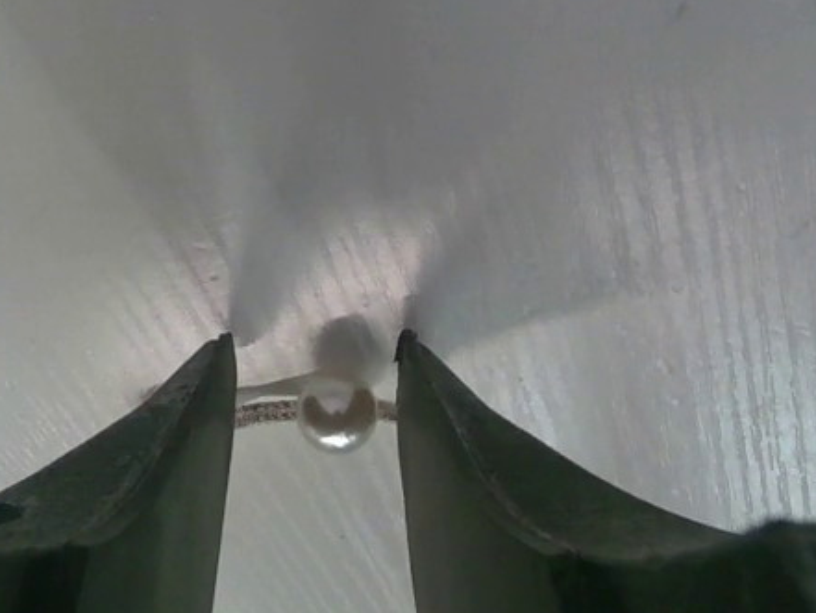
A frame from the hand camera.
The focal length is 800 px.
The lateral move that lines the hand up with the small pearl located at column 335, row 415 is 0.004m to the right.
